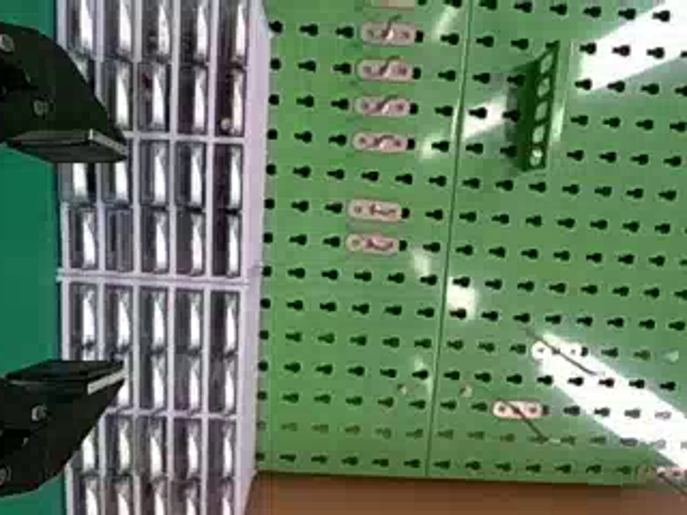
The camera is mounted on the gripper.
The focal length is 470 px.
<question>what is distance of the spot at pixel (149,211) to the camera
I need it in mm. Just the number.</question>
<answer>573</answer>
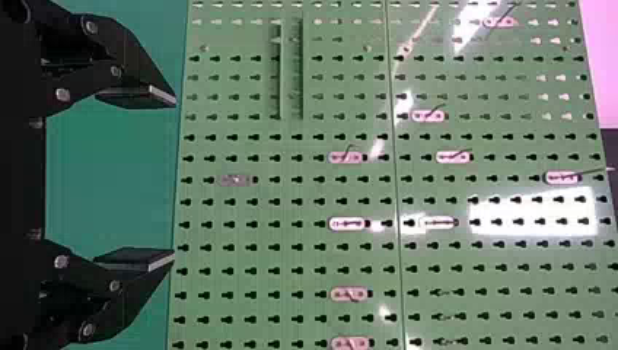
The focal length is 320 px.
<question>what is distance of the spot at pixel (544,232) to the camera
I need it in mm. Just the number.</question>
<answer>771</answer>
